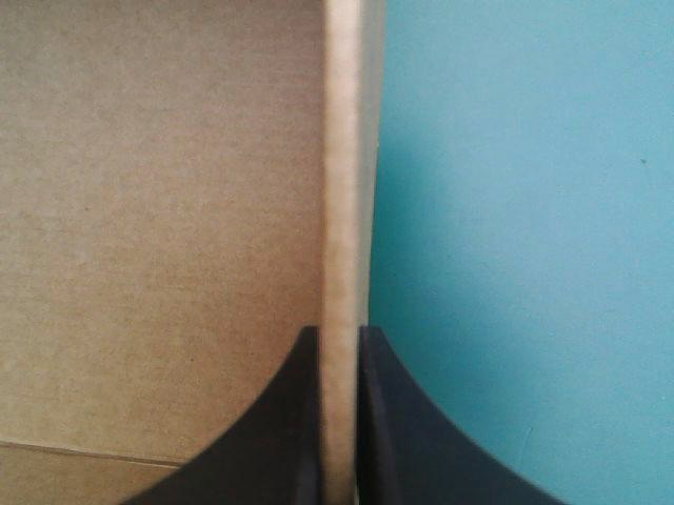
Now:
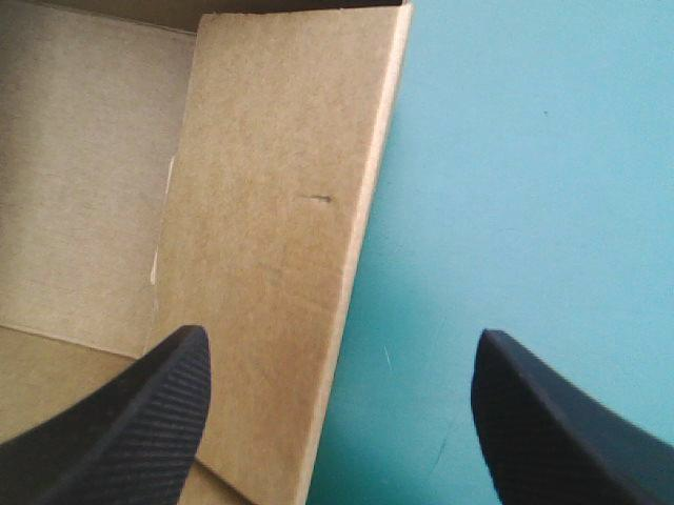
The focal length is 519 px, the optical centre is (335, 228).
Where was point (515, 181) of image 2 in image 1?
[610, 251]
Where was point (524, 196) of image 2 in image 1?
[624, 269]
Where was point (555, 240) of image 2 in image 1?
[670, 326]
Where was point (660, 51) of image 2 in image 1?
out of view
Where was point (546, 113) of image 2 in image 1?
[644, 164]
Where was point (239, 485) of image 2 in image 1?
out of view
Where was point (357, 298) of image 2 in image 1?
hidden
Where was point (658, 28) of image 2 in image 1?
out of view
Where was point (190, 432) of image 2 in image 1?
on the gripper
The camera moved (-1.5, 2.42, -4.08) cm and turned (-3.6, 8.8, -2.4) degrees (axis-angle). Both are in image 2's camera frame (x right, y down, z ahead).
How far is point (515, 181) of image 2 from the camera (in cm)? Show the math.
Match in image 1: (610, 251)
Lens distortion: small
With the camera's turn undone = (610, 251) rotated by (3.6, -8.8, 2.4) degrees = (514, 227)
Parallax in y = 227 − 181 = 46 px
Pixels from centre = 227 − 228 = -1 px
Depth = (focal length × move down − pixels from centre × move ahead) / parallax = (519 × 2.42 − (-1) × (-4.08)) / 46 = (1255.98 − 4.08) / 46 = 1251.9 / 46 = 27.2 cm
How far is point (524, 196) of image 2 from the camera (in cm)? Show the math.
Match in image 1: (624, 269)
Lens distortion: small
With the camera's turn undone = (624, 269) rotated by (3.6, -8.8, 2.4) degrees = (525, 244)
Parallax in y = 244 − 196 = 48 px
Pixels from centre = 244 − 228 = 16 px
Depth = (focal length × move down − pixels from centre × move ahead) / parallax = (519 × 2.42 − 16 × (-4.08)) / 48 = (1255.98 − (-65.28)) / 48 = 1321.26 / 48 = 27.5 cm
